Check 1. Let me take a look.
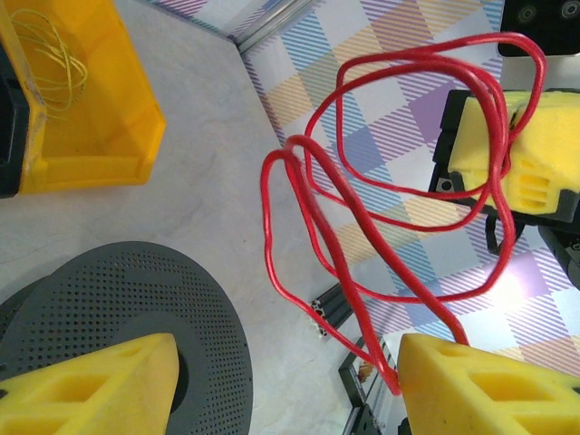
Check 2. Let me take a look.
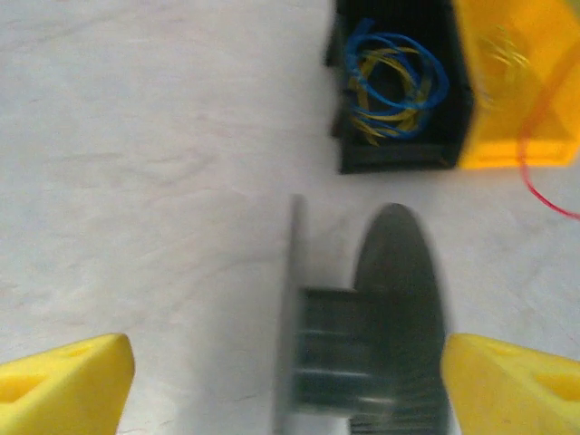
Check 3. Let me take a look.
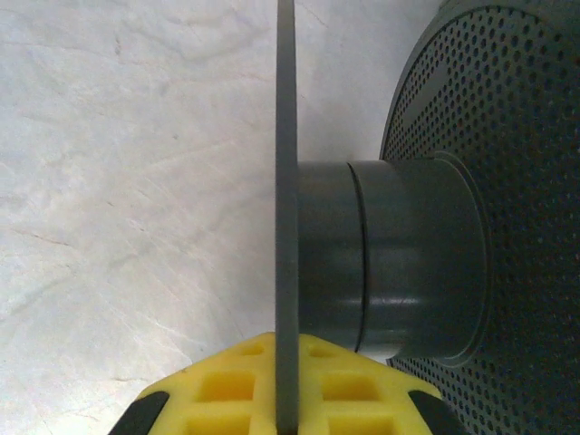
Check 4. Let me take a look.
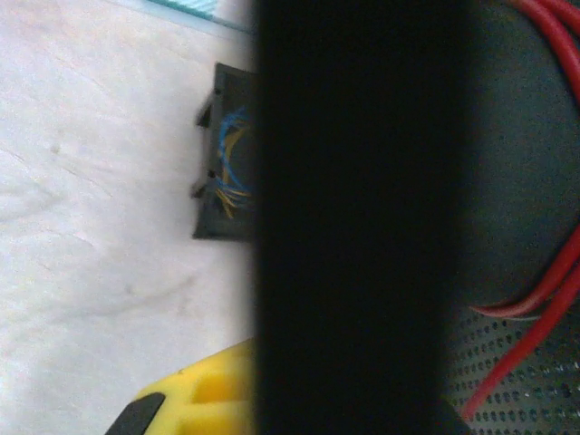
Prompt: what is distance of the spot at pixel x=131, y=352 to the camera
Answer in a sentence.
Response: The spot at pixel x=131, y=352 sits about 350 mm away.

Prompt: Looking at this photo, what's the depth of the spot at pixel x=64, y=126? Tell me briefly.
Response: Estimated at 361 mm.

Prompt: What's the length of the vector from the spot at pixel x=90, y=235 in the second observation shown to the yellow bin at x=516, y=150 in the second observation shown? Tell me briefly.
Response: Around 428 mm.

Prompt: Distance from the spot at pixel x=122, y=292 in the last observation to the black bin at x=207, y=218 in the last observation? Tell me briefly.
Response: Around 115 mm, point to point.

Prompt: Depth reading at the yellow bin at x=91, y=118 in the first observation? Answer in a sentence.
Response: The camera is 354 mm from the yellow bin at x=91, y=118 in the first observation.

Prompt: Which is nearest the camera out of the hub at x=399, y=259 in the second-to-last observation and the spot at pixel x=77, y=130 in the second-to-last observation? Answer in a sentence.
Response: The nearer one is the hub at x=399, y=259 in the second-to-last observation.

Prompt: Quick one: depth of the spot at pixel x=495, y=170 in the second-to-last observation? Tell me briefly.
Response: 105 mm.

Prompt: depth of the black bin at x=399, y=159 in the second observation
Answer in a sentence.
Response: It's roughly 344 mm from the lens.

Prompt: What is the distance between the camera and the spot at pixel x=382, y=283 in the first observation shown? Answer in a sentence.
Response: It's about 786 mm away.

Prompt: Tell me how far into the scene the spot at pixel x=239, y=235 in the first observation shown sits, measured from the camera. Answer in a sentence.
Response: That's 502 mm.

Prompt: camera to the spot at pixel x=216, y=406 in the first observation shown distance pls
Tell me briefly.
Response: 276 mm from the camera.

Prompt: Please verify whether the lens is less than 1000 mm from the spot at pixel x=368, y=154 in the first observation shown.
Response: Yes.

